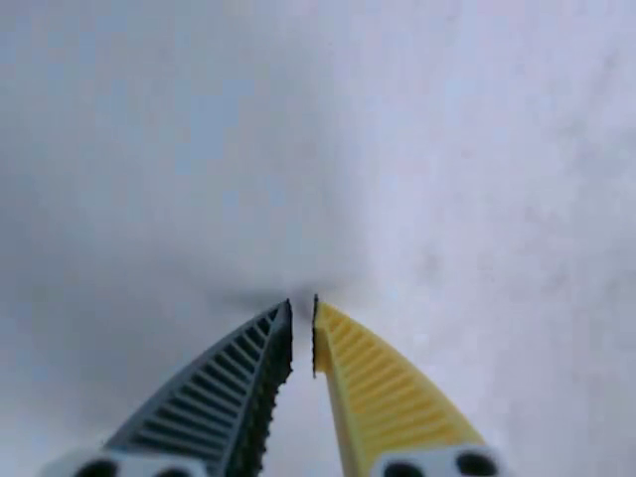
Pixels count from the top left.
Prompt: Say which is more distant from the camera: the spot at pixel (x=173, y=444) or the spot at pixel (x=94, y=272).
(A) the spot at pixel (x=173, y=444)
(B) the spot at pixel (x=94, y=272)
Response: B

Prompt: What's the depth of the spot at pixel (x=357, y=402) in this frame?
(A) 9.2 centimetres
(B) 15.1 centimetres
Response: A

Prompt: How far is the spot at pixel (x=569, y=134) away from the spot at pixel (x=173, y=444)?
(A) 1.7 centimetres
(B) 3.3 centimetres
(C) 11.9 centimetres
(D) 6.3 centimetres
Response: C

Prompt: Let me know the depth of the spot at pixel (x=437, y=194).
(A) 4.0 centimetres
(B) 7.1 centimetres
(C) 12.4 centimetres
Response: C

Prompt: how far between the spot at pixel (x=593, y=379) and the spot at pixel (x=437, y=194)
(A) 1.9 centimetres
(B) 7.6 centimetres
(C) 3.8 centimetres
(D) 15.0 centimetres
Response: B

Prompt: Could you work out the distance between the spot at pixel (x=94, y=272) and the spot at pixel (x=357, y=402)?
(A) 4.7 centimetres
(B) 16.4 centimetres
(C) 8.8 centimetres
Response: C

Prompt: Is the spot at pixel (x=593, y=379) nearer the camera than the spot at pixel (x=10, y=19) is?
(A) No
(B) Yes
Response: A

